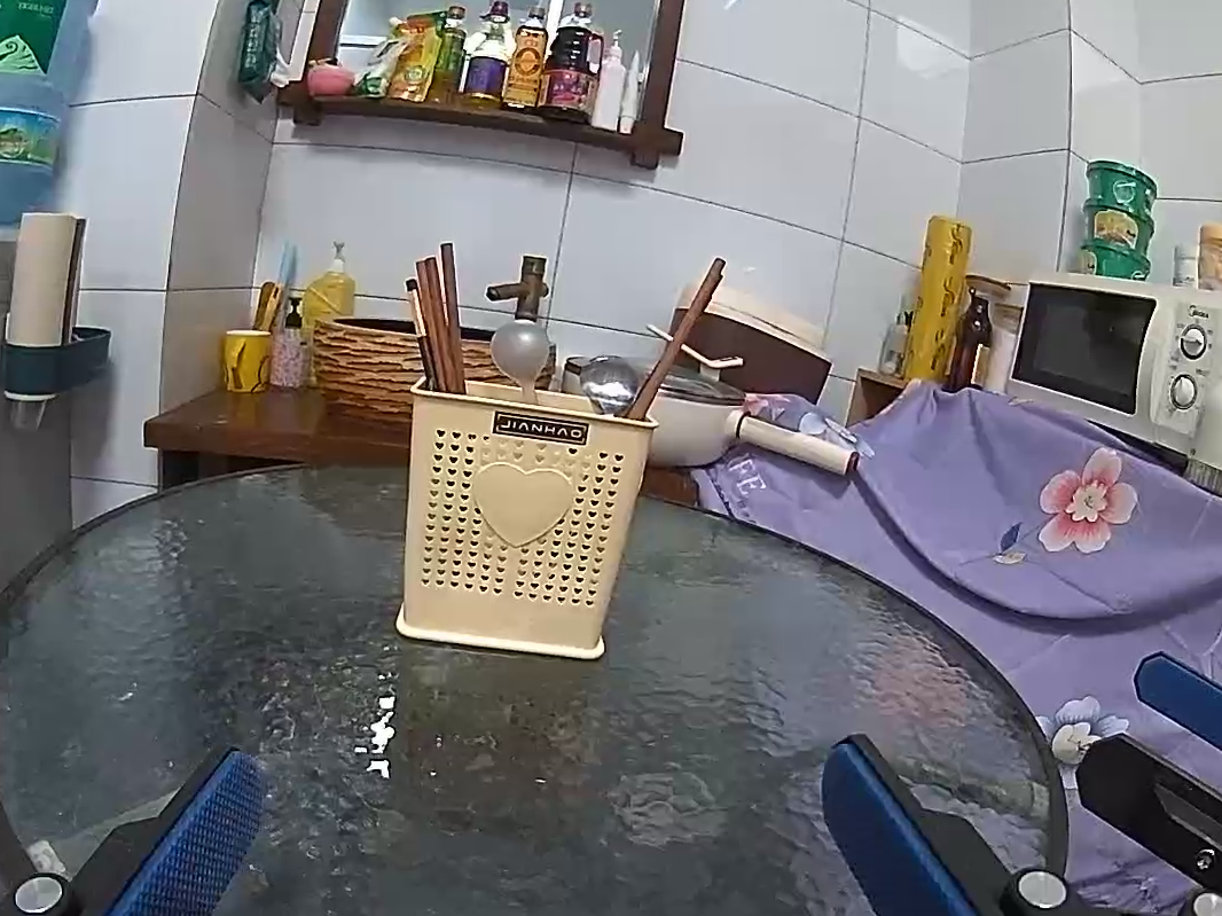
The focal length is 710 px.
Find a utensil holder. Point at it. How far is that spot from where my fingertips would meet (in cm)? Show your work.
Where the fingertips would meet: pixel (542, 727), depth: about 13.1 cm
Utensil holder: pixel (522, 493), depth: about 40.6 cm
Ahead = object depth - fingertip depth = 40.6 - 13.1 = 27.5 cm
Right of the fingertips: about -1.2 cm
Down from the fingertips: about -6.4 cm
Distance = sqrt(ahead^2 + right^2 + down^2) = sqrt(27.5^2 + (-1.2)^2 + (-6.4)^2) = 28.3 cm
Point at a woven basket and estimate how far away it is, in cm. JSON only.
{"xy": [369, 363], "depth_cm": 92.9}
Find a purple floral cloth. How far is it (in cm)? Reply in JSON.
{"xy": [1070, 555], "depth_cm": 73.4}
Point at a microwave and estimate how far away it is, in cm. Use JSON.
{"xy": [1127, 353], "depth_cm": 76.5}
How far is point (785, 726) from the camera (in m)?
0.40
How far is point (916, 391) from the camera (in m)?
1.18
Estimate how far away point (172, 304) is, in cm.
89.7
